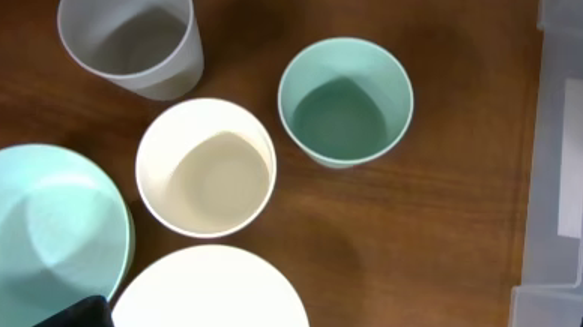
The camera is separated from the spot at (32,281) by 35.2 centimetres.
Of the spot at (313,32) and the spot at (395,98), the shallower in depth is the spot at (395,98).
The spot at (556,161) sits 34.9 centimetres from the camera.
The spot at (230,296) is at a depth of 34.0 centimetres.
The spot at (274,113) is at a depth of 36.9 centimetres.
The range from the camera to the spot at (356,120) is 36.2 centimetres.
